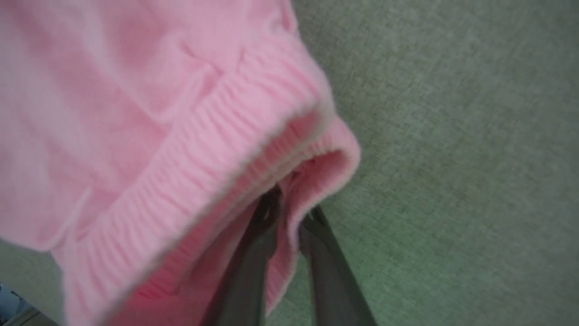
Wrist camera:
The estimated depth of point (323, 247) from the camera is 68 millimetres.
The estimated depth of point (372, 238) from the camera is 96 millimetres.
The estimated depth of point (420, 160) from the camera is 91 millimetres.
The estimated depth of point (503, 225) from the camera is 92 millimetres.
The estimated depth of point (465, 17) from the camera is 85 millimetres.
The estimated depth of point (455, 177) from the camera is 90 millimetres.
As far as I can tell, point (366, 36) is 86 millimetres from the camera.
